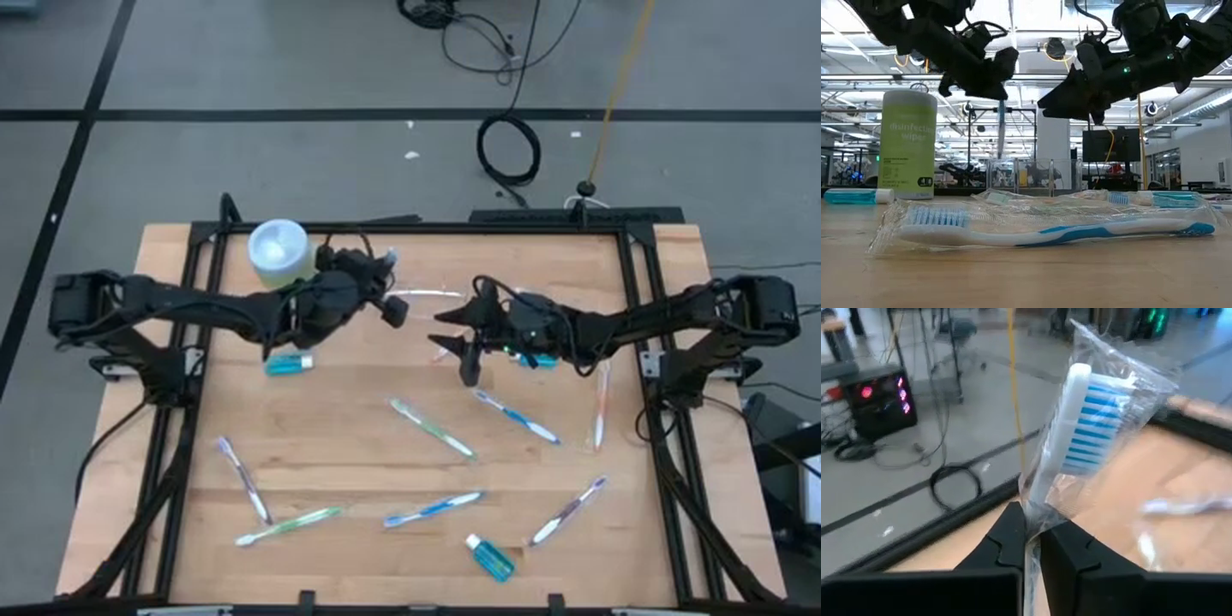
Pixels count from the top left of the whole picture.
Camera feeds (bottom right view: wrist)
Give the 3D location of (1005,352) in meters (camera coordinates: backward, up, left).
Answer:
(-4.018, 1.596, 0.311)

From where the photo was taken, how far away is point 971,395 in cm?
283.9

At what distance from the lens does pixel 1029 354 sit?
390.6 cm

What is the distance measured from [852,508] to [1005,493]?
5.057ft

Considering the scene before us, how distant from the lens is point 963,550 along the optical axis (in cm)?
32.5

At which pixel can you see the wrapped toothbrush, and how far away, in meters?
[1076,410], 0.079 meters

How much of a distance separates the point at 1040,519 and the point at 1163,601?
55mm

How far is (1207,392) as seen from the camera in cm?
275.9

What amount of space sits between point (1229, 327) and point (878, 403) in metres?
5.11

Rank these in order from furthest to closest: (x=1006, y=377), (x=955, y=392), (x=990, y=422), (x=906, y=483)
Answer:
(x=1006, y=377) → (x=955, y=392) → (x=990, y=422) → (x=906, y=483)

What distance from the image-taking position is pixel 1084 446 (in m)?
0.08

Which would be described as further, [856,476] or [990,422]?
[990,422]

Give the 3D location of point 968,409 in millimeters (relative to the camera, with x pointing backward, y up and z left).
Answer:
(-2564, 492, 544)

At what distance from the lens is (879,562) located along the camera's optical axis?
29.1 centimetres

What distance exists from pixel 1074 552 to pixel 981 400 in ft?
9.06

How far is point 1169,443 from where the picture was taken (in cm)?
51.8

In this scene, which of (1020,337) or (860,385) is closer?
(860,385)

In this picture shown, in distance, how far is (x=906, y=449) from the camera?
2038mm
